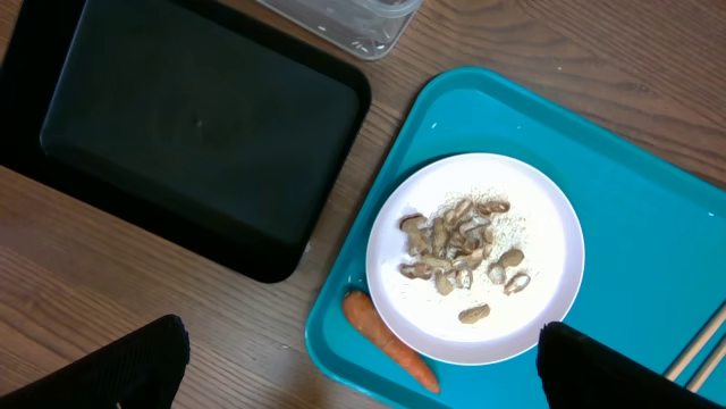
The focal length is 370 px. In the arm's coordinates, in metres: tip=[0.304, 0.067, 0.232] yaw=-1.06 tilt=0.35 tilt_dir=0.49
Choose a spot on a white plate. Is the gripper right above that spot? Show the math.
White plate: at (484, 342)
Going straight down, the gripper lands at: (361, 216)
Error right in the image ~ 0.114 m
Error up in the image ~ -0.116 m
Image right, in the arm's axes = (cos(yaw), sin(yaw)) = (cos(-1.06), sin(-1.06)) = (0.489, -0.872)
Image up, in the arm's axes = (-sin(yaw), cos(yaw)) = (0.872, 0.489)
Move = error right * image right + error up * image up = 0.114 * (0.489, -0.872) + (-0.116) * (0.872, 0.489) = (-0.045, -0.156) m
New position = tip + move = (0.304, 0.067) + (-0.045, -0.156) = (0.259, -0.089) m
Distance to move = sqrt((-0.045)**2 + (-0.156)**2) = 0.162 m
Lined up (within 0.02 m)? 0.162 >= 0.02, so no
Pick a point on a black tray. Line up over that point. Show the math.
Black tray: at (79, 72)
Going straight down, the gripper lands at: (361, 216)
Error right in the image ~ -0.245 m
Error up in the image ~ 0.123 m
Image right, in the arm's axes = (cos(yaw), sin(yaw)) = (cos(-1.06), sin(-1.06)) = (0.489, -0.872)
Image up, in the arm's axes = (-sin(yaw), cos(yaw)) = (0.872, 0.489)
Move = error right * image right + error up * image up = -0.245 * (0.489, -0.872) + 0.123 * (0.872, 0.489) = (-0.013, 0.274) m
New position = tip + move = (0.304, 0.067) + (-0.013, 0.274) = (0.291, 0.341) m
Distance to move = sqrt((-0.013)**2 + 0.274**2) = 0.274 m
Lined up to begin with (within 0.02 m)? 0.274 >= 0.02, so no
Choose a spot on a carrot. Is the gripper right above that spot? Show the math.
Carrot: at (359, 310)
Going straight down, the gripper lands at: (361, 216)
Error right in the image ~ -0.001 m
Error up in the image ~ -0.078 m
Image right, in the arm's axes = (cos(yaw), sin(yaw)) = (cos(-1.06), sin(-1.06)) = (0.489, -0.872)
Image up, in the arm's axes = (-sin(yaw), cos(yaw)) = (0.872, 0.489)
Move = error right * image right + error up * image up = -0.001 * (0.489, -0.872) + (-0.078) * (0.872, 0.489) = (-0.069, -0.037) m
New position = tip + move = (0.304, 0.067) + (-0.069, -0.037) = (0.235, 0.030) m
Distance to move = sqrt((-0.069)**2 + (-0.037)**2) = 0.078 m
Lined up (within 0.02 m)? 0.078 >= 0.02, so no
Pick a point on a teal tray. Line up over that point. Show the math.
Teal tray: at (651, 211)
Going straight down, the gripper lands at: (361, 216)
Error right in the image ~ 0.260 m
Error up in the image ~ 0.006 m
Image right, in the arm's axes = (cos(yaw), sin(yaw)) = (cos(-1.06), sin(-1.06)) = (0.489, -0.872)
Image up, in the arm's axes = (-sin(yaw), cos(yaw)) = (0.872, 0.489)
Move = error right * image right + error up * image up = 0.260 * (0.489, -0.872) + 0.006 * (0.872, 0.489) = (0.132, -0.224) m
New position = tip + move = (0.304, 0.067) + (0.132, -0.224) = (0.436, -0.157) m
Distance to move = sqrt(0.132**2 + (-0.224)**2) = 0.260 m
Lined up to begin with (within 0.02 m)? 0.260 >= 0.02, so no
